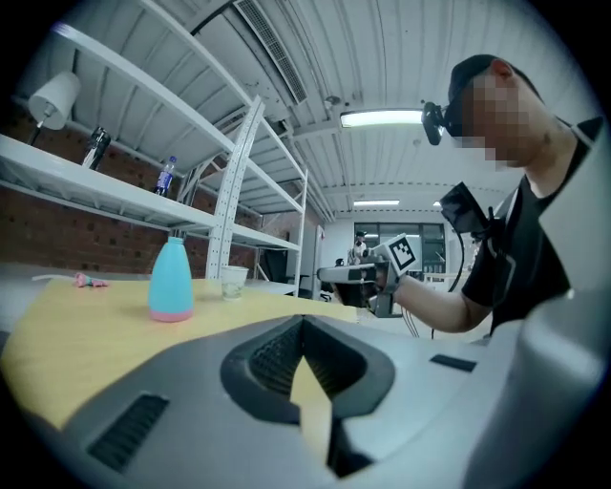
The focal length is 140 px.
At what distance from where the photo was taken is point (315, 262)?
2.360 metres

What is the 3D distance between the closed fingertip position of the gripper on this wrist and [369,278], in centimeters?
18.4

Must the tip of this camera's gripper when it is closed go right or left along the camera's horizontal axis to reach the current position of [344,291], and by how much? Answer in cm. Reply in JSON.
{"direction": "right", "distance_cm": 7.4}

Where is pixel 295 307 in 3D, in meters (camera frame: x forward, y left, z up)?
(0.368, 0.024, -0.171)

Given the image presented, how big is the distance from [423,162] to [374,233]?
3.057 m

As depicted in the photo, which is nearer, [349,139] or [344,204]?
[349,139]

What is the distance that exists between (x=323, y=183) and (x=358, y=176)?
89.8cm

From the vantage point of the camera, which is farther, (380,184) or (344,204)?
(344,204)

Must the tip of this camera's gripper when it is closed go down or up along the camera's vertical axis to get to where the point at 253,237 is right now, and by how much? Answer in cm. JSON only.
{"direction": "up", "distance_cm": 9.1}

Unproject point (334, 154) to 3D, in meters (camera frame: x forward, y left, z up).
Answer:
(2.397, -0.556, 1.653)

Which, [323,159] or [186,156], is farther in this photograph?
[323,159]

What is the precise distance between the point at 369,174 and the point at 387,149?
0.801 metres

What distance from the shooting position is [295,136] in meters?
1.828

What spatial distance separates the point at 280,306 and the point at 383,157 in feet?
9.887

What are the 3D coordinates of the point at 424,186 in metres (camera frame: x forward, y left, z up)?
(2.750, -2.875, 1.363)

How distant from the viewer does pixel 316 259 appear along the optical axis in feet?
7.834

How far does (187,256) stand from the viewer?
3.247 feet

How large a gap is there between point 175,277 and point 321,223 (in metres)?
4.863

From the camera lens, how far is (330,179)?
322.4 centimetres

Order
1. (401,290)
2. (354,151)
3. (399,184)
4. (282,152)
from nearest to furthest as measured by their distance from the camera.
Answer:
(401,290) < (282,152) < (354,151) < (399,184)

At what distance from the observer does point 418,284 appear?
243 millimetres

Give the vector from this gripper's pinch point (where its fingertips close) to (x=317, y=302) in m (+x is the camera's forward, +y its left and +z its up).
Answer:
(0.320, -0.032, -0.131)

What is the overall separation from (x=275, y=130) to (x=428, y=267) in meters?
5.851

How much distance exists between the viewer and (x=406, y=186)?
2.906 metres

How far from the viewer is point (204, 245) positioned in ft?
3.746

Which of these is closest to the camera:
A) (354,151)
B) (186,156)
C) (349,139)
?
(186,156)

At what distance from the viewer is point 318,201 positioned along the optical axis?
143.07 inches
